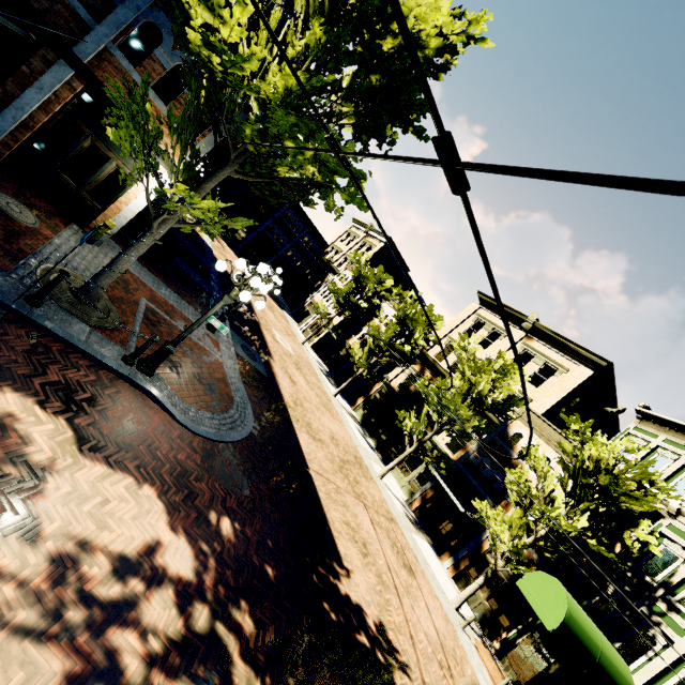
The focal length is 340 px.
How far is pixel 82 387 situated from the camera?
6.14 m

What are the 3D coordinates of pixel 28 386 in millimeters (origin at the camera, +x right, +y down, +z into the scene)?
(-4808, 680, 5242)

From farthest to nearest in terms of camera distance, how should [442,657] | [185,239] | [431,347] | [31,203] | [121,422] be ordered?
[431,347] → [185,239] → [442,657] → [31,203] → [121,422]

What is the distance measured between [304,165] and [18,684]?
8336 mm

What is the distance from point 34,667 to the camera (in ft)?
10.7

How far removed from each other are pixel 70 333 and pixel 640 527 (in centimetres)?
1852

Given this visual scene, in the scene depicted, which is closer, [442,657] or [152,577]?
[152,577]

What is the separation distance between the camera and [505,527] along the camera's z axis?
46.6 feet

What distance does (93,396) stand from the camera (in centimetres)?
622

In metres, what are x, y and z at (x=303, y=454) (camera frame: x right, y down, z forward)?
(-1.49, 4.26, 13.04)

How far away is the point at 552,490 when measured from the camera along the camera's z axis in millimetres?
15523

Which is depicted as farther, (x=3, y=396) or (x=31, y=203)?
(x=31, y=203)

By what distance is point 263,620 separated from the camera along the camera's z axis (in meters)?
5.95

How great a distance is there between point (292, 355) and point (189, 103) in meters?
19.2

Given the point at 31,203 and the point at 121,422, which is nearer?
the point at 121,422

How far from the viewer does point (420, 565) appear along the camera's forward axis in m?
15.6

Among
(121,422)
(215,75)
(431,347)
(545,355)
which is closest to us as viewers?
(215,75)

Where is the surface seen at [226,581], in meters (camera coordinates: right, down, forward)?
(-1.98, 4.08, 5.84)

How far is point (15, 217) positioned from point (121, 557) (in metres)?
7.86

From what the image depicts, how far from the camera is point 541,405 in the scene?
2139 cm

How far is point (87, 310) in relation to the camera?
7.59 meters

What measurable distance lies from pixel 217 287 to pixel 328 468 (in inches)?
468

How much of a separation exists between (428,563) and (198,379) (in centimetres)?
1417
